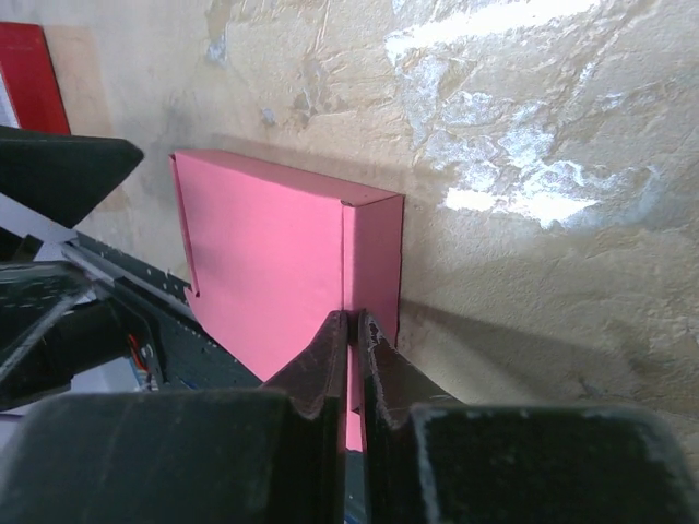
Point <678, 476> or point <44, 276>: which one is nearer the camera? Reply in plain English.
From the camera's viewpoint, the closer of point <678, 476> and point <44, 276> is point <678, 476>.
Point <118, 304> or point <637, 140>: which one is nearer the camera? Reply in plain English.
From the camera's viewpoint, the closer of point <118, 304> and point <637, 140> is point <637, 140>.
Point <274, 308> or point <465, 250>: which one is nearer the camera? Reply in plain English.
From the camera's viewpoint, the closer of point <274, 308> and point <465, 250> is point <465, 250>.
